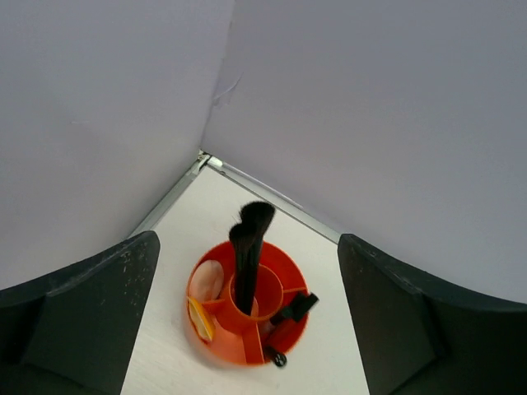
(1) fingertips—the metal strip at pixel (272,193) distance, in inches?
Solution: The fingertips are 17.3 in from the metal strip at pixel (272,193).
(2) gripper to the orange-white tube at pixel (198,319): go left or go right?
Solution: It's left for the orange-white tube at pixel (198,319).
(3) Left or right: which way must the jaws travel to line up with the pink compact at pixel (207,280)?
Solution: Confirmed: left.
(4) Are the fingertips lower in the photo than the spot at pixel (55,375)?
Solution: No.
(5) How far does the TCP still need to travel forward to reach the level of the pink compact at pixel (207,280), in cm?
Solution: Roughly 8.6 cm.
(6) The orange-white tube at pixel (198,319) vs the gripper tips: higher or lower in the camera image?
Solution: The orange-white tube at pixel (198,319) is lower in the camera image.
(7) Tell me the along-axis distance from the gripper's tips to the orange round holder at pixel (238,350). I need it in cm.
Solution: 2.0 cm more.
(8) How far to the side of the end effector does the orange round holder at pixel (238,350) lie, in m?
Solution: Estimate: 0.020 m to the left.
